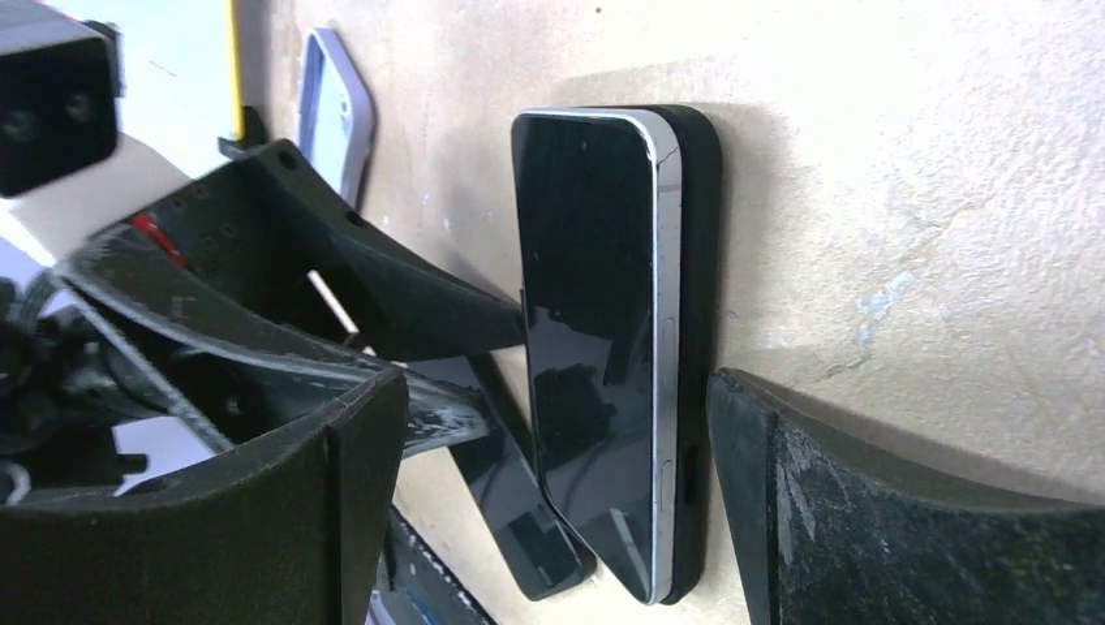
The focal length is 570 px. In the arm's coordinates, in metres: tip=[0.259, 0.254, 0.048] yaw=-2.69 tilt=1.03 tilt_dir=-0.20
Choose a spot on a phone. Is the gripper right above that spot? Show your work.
Phone: pixel (615, 166)
Going straight down, the gripper lands at: (603, 364)
Gap right in the picture: about 0.006 m
Gap up in the picture: about 0.055 m
Picture right, in the arm's axes = (cos(yaw), sin(yaw)) = (cos(-2.69), sin(-2.69)) = (-0.900, -0.436)
Picture up, in the arm's axes = (-sin(yaw), cos(yaw)) = (0.436, -0.900)
Move = gap right * picture right + gap up * picture up = 0.006 * (-0.900, -0.436) + 0.055 * (0.436, -0.900) = (0.019, -0.052) m
Target = tip + move = (0.259, 0.254) + (0.019, -0.052) = (0.278, 0.202) m
Length of the move = sqrt(0.019^2 + (-0.052)^2) = 0.055 m
Lined up (within 0.02 m)? 0.055 >= 0.02, so no
